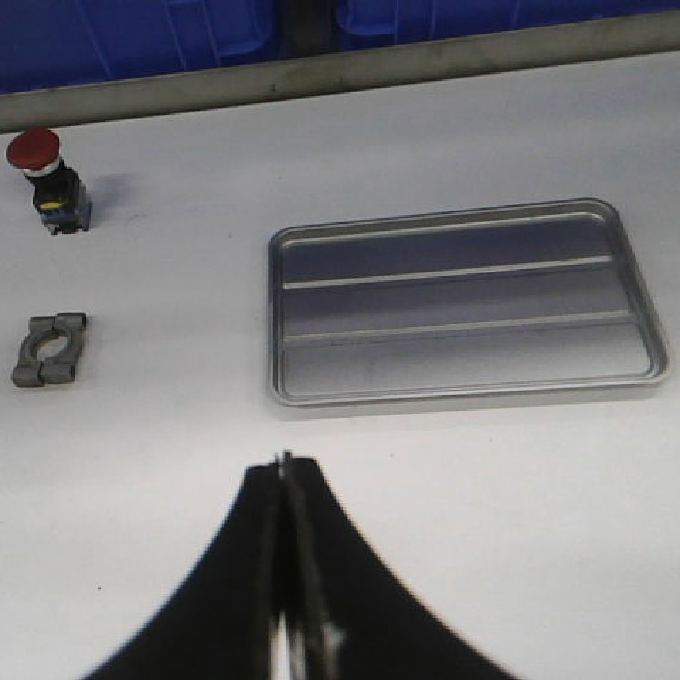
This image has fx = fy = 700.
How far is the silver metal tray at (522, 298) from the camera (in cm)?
43.1
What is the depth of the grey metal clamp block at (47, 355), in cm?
48.5
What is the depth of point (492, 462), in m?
0.389
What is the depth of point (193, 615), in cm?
7.2
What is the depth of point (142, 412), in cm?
43.8
